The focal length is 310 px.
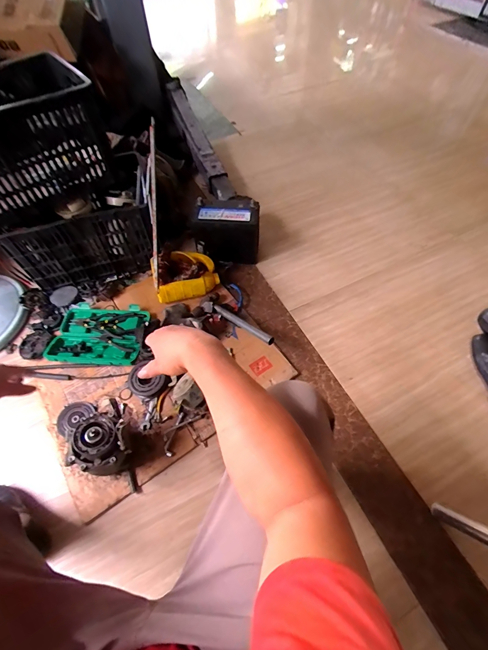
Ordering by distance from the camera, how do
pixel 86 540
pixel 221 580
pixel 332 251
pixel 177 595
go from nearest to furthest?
pixel 221 580 → pixel 177 595 → pixel 86 540 → pixel 332 251

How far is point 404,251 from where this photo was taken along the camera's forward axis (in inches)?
49.60

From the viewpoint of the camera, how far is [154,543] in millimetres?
754

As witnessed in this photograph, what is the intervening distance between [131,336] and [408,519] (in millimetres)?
923

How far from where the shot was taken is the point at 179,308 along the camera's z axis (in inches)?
42.89

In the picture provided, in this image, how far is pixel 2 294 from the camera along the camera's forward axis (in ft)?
3.58

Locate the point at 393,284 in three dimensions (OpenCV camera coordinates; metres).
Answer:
(0.563, -0.154, 1.176)

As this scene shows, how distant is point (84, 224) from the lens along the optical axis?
97.3cm

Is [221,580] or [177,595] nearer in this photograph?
[221,580]

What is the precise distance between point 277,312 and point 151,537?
29.52 inches

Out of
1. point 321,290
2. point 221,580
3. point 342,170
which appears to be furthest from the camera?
point 342,170

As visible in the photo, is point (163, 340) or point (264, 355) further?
point (264, 355)

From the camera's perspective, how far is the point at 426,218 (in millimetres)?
1369

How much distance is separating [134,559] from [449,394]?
3.161 ft

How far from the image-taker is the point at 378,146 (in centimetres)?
194.2

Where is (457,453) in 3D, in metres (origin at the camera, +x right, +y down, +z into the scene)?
(0.587, 0.354, 0.855)

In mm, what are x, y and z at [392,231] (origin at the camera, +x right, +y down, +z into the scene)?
(635, -401, 1335)

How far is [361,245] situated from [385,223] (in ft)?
0.61

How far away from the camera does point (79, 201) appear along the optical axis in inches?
39.64

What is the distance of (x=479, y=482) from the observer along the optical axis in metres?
0.81

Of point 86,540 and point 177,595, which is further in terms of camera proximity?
point 86,540

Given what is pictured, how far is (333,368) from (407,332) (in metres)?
0.29

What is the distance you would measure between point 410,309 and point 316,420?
0.85m
